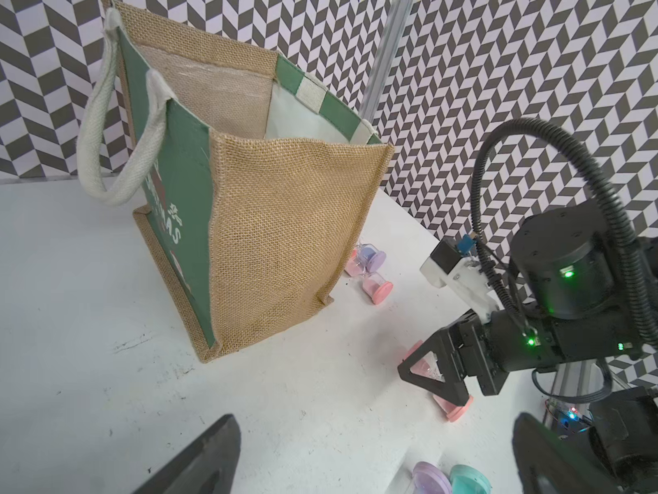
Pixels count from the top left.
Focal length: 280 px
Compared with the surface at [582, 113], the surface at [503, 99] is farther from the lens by 3.3 inches.
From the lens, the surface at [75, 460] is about 9.0 inches away.
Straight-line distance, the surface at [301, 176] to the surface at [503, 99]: 21.4 inches.
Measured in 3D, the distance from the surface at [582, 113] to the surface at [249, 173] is 23.5 inches.
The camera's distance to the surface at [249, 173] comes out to 7.8 inches.
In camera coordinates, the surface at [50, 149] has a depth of 16.5 inches.
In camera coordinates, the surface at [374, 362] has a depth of 14.2 inches.
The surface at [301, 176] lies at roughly 9.0 inches from the camera.
